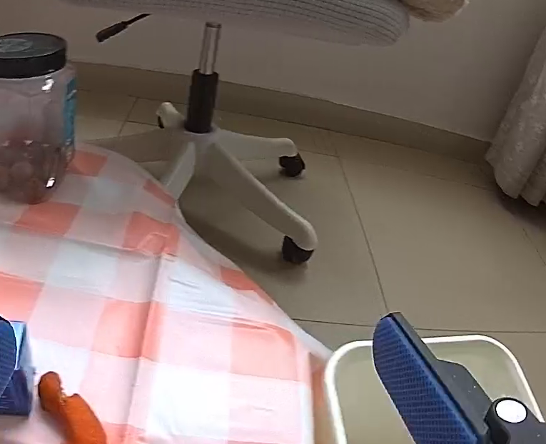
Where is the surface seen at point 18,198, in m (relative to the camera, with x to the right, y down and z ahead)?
(-0.262, -0.023, 0.402)

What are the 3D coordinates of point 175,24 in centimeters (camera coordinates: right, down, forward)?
(-26.3, -55.8, 113.3)

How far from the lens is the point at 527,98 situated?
45.13 inches

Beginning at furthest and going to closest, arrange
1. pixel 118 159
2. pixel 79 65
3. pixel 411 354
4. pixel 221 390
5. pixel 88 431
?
pixel 79 65 → pixel 118 159 → pixel 221 390 → pixel 88 431 → pixel 411 354

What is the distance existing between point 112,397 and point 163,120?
0.846 m

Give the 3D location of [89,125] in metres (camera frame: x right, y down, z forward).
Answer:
(-0.474, -0.251, 1.057)

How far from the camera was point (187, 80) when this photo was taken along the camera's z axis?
48.27 inches

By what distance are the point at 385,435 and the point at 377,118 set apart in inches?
41.98

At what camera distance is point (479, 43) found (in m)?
1.212

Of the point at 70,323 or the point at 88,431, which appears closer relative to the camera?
the point at 88,431

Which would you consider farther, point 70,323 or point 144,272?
point 144,272

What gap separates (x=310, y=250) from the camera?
31.86 inches

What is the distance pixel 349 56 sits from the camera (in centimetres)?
123.5

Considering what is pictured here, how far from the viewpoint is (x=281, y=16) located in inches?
17.87

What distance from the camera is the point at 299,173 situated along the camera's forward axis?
1.085m

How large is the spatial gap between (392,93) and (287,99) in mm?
338

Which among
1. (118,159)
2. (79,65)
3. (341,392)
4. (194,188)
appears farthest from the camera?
(79,65)

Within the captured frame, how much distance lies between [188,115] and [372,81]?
2.351 feet

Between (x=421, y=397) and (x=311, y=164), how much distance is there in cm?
108.6

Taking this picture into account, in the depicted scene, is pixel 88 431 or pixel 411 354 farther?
pixel 88 431

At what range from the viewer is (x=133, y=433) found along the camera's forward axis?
26.2 centimetres

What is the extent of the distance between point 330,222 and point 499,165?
689 millimetres

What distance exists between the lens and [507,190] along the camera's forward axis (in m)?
1.241
